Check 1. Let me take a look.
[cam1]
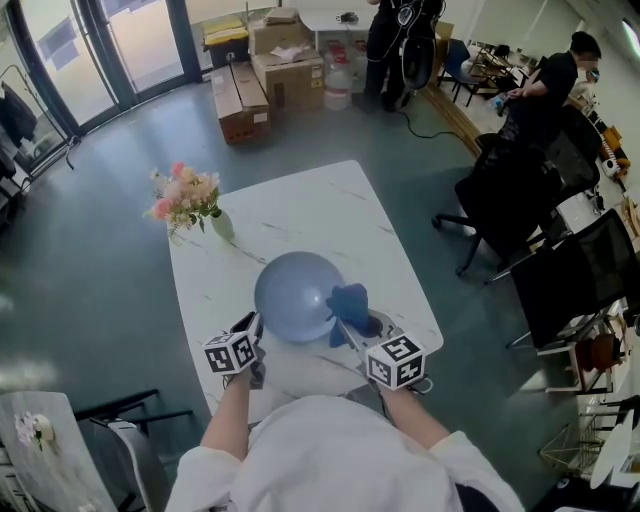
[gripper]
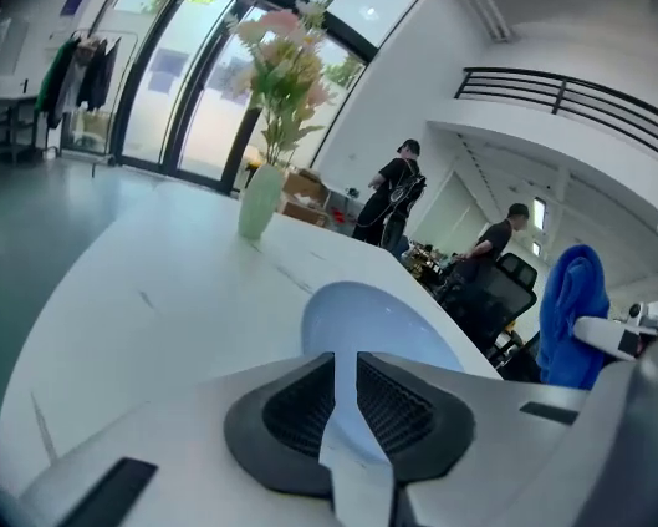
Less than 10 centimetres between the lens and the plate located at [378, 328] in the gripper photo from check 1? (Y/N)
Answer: N
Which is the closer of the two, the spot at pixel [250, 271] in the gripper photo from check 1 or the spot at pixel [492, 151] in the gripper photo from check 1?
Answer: the spot at pixel [250, 271] in the gripper photo from check 1
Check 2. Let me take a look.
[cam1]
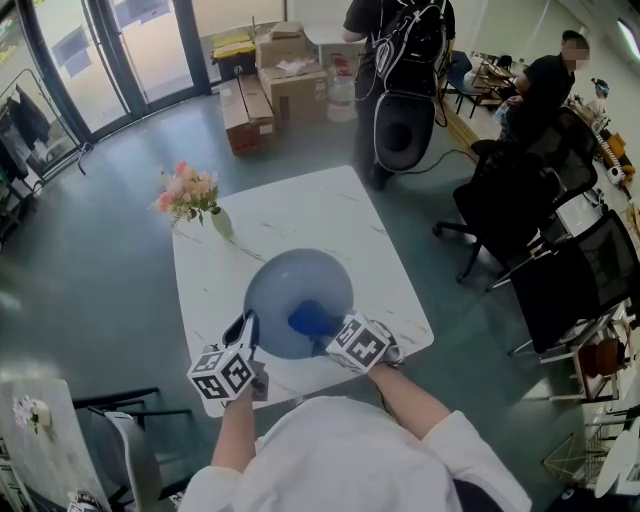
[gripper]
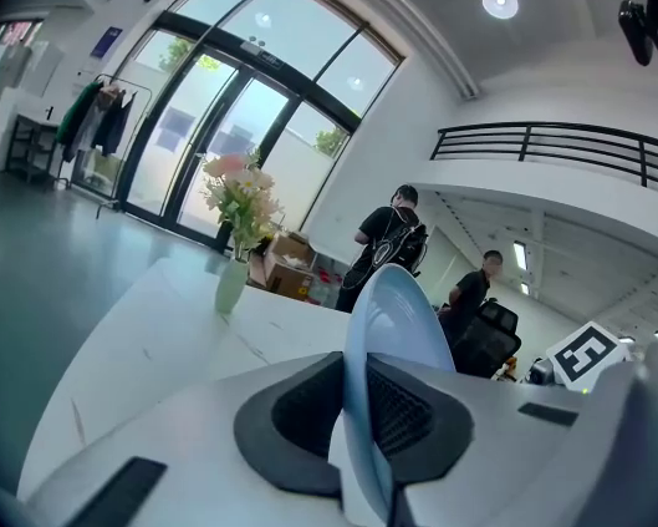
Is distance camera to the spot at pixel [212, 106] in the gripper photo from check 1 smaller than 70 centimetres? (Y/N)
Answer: N
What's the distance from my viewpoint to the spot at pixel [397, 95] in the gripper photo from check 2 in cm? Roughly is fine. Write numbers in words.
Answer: two hundred twenty-seven centimetres
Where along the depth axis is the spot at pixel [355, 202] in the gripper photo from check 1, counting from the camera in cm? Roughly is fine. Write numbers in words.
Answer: two hundred twenty-nine centimetres
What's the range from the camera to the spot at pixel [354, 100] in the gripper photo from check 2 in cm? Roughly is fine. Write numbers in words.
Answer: two hundred thirty-six centimetres
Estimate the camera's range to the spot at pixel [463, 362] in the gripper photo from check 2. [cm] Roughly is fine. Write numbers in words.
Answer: one hundred thirteen centimetres
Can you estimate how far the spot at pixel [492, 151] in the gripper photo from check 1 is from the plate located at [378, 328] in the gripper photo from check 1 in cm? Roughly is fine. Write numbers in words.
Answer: three hundred sixty-seven centimetres
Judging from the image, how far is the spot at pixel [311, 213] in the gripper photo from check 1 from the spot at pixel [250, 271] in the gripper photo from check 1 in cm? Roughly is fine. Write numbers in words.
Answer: one hundred sixty-six centimetres
